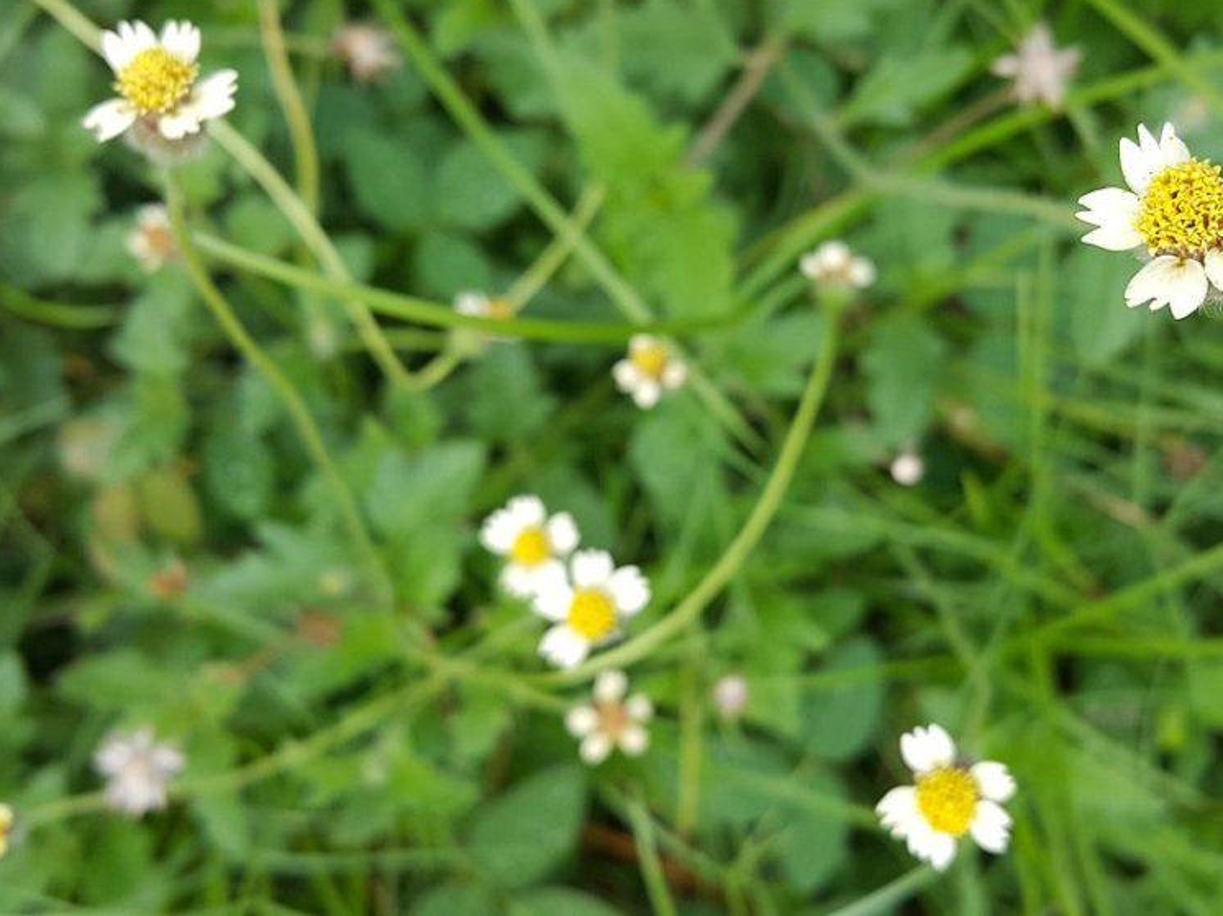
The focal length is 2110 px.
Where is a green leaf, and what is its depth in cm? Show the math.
Pixel: (530, 826)
Edges: (486, 874), (584, 770)
Apparent size = sqrt((584 - 486)^2 + (874 - 770)^2) = 143 px
True size: about 1.4 cm
Depth = focal length * true size / apparent size = 2110 * 1.4 / 143 = 20.7 cm
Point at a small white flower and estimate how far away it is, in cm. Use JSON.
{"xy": [1192, 218], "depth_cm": 15.2}
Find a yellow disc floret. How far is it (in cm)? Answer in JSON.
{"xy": [1187, 210], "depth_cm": 15.2}
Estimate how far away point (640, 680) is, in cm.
20.9
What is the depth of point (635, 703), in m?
0.204
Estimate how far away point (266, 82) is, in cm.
22.1
